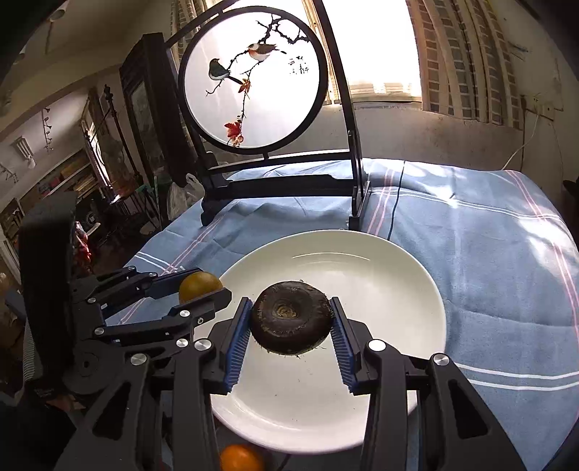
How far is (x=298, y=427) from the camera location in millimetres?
137

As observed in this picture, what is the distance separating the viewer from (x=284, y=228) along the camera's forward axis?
0.40 meters

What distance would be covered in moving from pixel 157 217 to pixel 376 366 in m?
2.51

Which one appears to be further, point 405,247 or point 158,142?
point 158,142

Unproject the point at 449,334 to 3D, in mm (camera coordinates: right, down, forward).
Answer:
(159, 88, 169)

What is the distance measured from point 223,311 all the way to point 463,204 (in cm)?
42.9

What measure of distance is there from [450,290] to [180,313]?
269mm

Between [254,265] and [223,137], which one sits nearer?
[254,265]

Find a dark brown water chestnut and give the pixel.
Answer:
(291, 322)

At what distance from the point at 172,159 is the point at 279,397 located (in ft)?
5.19

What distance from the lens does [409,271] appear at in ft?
0.70

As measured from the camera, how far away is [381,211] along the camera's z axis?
0.36 metres

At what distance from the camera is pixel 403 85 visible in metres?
0.66

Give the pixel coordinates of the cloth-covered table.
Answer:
(488, 253)

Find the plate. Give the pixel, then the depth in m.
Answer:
(386, 290), 0.226 m

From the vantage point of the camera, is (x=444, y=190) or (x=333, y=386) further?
(x=444, y=190)

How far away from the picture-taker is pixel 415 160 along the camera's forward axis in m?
0.85

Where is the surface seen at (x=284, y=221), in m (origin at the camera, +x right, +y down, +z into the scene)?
(-0.012, -0.048, 0.415)

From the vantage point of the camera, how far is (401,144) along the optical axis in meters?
0.84

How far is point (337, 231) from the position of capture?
0.29 meters
